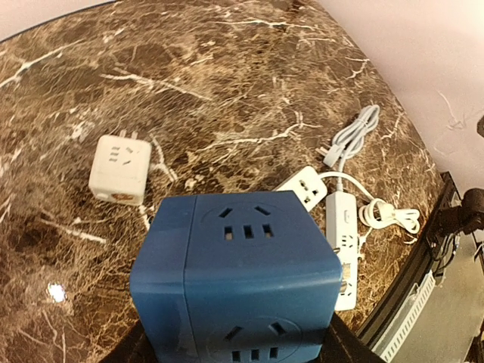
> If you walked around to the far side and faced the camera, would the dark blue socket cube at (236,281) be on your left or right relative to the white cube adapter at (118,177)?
left
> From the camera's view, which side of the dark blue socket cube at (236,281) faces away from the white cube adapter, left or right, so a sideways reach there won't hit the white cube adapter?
right
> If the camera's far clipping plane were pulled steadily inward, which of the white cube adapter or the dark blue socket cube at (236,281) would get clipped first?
the white cube adapter
